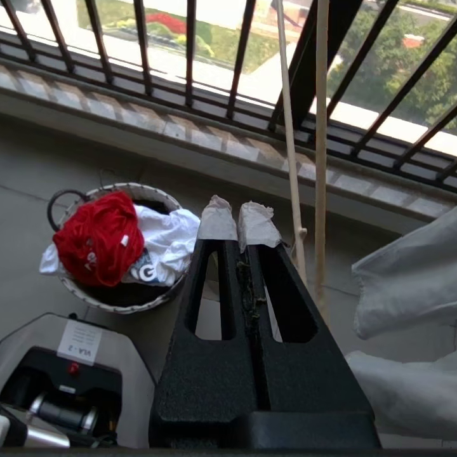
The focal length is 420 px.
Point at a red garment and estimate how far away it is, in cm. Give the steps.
Pixel: (98, 258)
Opposite edges: (71, 274), (134, 208)
Size in the image = sqrt((134 - 71)^2 + (274 - 208)^2) = 91 px
True size ≈ 24.0 cm
Distance = focal length * true size / size in the image = 420 * 24.0 / 91 = 110.8 cm
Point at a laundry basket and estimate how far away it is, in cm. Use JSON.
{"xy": [126, 299], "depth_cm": 114.9}
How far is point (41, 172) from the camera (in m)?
1.570
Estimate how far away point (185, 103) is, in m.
1.256
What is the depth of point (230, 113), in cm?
123.3
